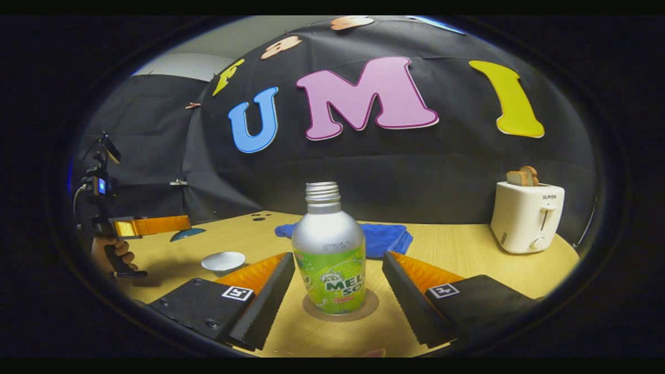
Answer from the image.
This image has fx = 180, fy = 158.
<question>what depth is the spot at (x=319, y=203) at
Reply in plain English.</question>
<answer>From where the picture was taken, the spot at (x=319, y=203) is about 15.7 cm away.</answer>
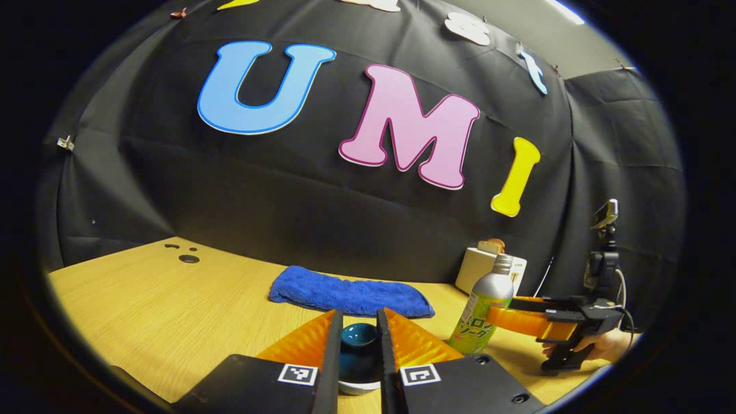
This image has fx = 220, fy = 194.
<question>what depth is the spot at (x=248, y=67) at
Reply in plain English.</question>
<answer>From where the picture was taken, the spot at (x=248, y=67) is about 37.2 cm away.</answer>
